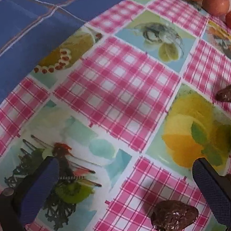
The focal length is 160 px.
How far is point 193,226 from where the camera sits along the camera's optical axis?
14.1cm

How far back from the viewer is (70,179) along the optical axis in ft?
0.49

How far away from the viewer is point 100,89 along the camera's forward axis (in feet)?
0.62

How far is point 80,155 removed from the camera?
15.9cm

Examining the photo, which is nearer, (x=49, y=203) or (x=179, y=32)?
(x=49, y=203)

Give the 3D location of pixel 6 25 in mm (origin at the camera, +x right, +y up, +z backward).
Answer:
(-205, 163, -211)

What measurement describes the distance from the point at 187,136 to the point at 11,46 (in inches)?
11.23

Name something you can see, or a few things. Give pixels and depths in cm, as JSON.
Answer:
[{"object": "dark avocado", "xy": [174, 215], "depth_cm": 12.0}, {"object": "blue cloth", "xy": [4, 31], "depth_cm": 20.6}]

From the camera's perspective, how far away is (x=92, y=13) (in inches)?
9.45

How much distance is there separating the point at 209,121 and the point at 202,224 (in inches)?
5.51

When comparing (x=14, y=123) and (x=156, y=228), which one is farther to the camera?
(x=14, y=123)

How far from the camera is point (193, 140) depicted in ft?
0.60

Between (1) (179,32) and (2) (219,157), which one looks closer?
(2) (219,157)

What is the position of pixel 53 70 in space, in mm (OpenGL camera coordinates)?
(-80, 57, -190)

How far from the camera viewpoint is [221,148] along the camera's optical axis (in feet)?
0.60

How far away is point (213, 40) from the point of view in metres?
0.26

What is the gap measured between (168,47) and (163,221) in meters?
0.24

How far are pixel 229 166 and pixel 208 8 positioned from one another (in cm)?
39.1
